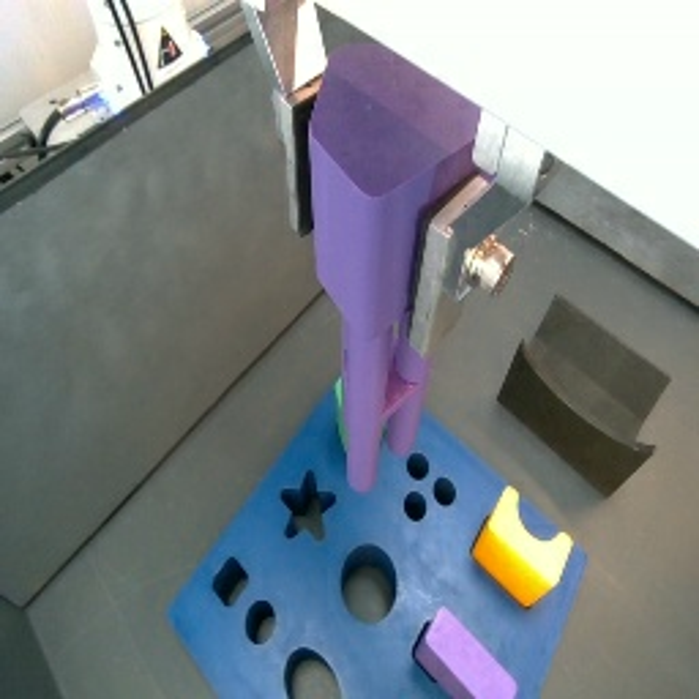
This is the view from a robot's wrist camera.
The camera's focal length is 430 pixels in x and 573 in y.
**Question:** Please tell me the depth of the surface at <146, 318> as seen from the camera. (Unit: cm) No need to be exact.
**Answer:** 40 cm

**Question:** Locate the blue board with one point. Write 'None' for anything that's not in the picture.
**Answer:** <296, 566>

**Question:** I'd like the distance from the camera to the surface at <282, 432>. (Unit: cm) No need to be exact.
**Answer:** 43 cm

